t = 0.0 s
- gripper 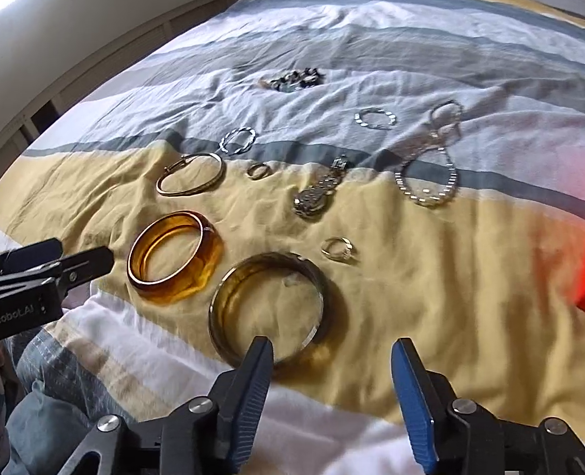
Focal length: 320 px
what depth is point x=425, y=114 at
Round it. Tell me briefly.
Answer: Maybe 11 inches.
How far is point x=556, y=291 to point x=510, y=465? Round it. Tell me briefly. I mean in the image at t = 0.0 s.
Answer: It comes to 6 inches.
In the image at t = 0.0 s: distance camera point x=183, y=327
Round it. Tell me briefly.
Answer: It's roughly 7 inches from the lens.
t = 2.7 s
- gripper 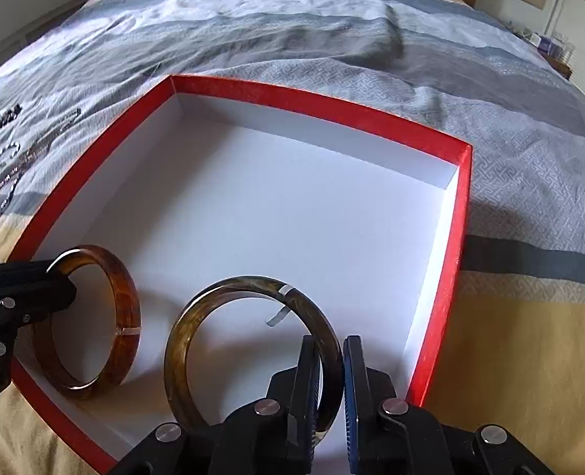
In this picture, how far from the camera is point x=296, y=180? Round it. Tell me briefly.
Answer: 7 inches, roughly.
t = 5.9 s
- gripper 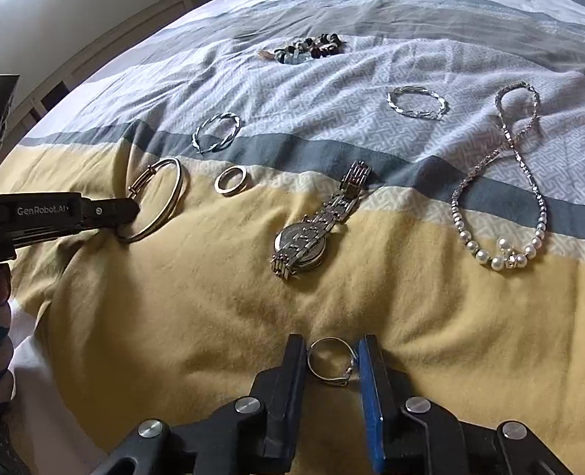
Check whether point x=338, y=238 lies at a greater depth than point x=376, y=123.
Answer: no
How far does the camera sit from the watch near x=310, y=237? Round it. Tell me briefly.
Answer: I'd say 6 inches.
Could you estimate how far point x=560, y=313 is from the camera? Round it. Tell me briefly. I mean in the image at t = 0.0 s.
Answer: The depth is 6 inches.
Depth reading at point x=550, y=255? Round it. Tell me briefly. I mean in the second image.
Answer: I'd estimate 6 inches.
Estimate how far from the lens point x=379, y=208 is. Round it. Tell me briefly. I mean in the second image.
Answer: Maybe 7 inches.
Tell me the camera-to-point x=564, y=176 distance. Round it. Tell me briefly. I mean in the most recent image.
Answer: 5 inches, roughly.
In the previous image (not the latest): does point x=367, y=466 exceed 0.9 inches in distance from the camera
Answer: yes
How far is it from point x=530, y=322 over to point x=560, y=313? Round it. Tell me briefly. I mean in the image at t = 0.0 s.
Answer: My estimate is 1 inch.
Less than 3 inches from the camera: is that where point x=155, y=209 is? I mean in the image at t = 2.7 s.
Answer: no
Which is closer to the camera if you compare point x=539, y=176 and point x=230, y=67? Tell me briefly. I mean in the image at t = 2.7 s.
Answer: Point x=539, y=176, by the look of it.
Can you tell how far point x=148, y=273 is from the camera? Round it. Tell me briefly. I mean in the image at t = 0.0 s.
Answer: Depth: 9 inches.
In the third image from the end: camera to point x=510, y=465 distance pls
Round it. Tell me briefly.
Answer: 2 inches from the camera.
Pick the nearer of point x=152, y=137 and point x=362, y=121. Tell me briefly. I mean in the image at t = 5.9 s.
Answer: Point x=362, y=121 is nearer the lens.
